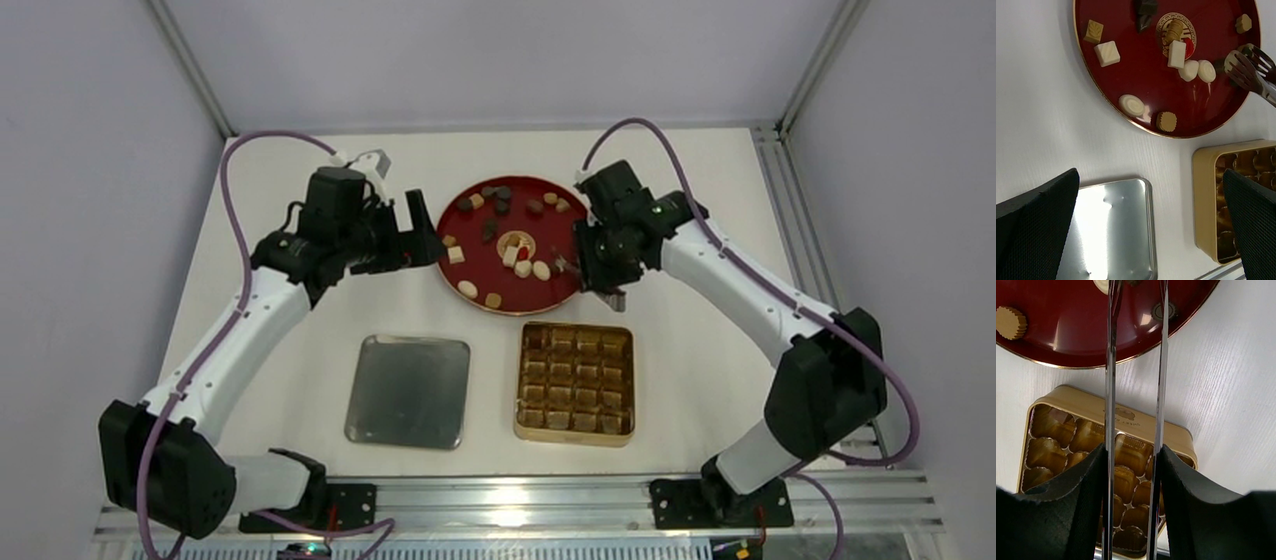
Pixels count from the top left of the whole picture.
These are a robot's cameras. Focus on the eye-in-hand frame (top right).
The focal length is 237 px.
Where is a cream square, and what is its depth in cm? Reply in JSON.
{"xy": [1107, 53], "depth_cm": 29.7}
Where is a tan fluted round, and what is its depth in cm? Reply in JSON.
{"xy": [1167, 121], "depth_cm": 33.8}
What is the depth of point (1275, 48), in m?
0.446
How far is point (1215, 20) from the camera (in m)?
0.378
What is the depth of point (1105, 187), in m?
0.327
